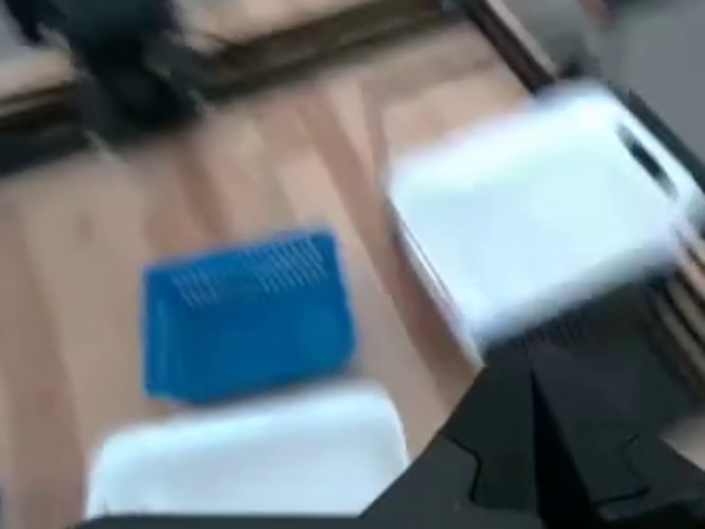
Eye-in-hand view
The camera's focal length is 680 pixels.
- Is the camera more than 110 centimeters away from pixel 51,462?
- no
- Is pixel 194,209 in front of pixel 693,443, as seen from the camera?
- no
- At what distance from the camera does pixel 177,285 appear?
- That's 58.3 centimeters.
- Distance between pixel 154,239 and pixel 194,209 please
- I get 4.5 centimeters.
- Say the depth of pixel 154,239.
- Depth: 65.2 centimeters.
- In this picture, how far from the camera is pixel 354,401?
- Depth: 45.4 centimeters.
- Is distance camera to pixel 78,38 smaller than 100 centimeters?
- yes
